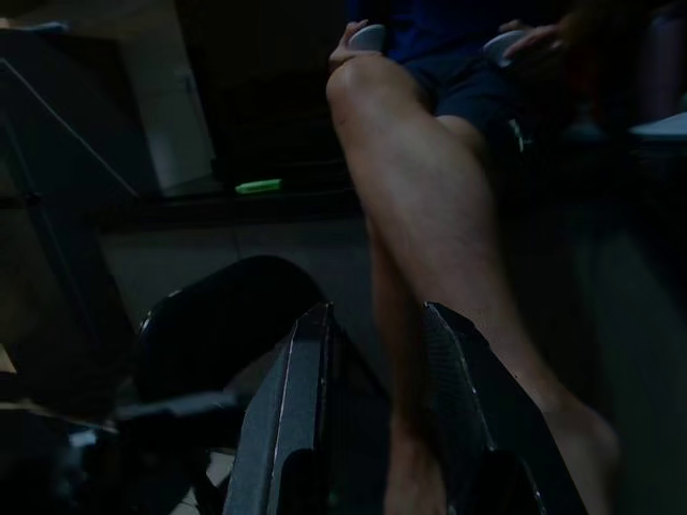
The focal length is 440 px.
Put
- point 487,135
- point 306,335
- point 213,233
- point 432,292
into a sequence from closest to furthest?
point 306,335 < point 432,292 < point 487,135 < point 213,233

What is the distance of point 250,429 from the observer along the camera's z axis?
2.86 inches

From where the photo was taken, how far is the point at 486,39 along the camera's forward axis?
0.71 meters

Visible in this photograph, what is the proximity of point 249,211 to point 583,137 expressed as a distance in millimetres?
669

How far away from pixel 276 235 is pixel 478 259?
58.3cm

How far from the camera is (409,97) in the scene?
48.4 centimetres

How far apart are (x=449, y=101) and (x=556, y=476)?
2.083 feet

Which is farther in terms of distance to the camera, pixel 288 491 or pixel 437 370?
pixel 437 370

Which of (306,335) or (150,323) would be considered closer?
(306,335)

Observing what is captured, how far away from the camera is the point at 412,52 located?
77.9 centimetres

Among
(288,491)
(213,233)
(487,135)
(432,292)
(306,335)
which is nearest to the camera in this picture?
(288,491)

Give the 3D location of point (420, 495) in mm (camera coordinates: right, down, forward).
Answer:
(114, 355, 616)

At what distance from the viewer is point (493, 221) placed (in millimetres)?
425

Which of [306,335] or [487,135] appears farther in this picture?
[487,135]

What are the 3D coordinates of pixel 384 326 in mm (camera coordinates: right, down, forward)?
(62, 113, 615)

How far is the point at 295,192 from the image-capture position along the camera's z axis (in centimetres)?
87.7

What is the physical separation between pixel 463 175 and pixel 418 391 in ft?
1.14

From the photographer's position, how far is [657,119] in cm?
86.5

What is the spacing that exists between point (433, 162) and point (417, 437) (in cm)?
43.4

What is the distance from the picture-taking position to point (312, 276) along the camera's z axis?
92.5 centimetres

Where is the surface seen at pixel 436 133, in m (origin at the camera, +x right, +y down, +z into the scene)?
(0.100, -0.118, 0.455)

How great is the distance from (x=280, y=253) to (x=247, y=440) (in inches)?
34.37

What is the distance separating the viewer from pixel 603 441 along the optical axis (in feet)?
1.10
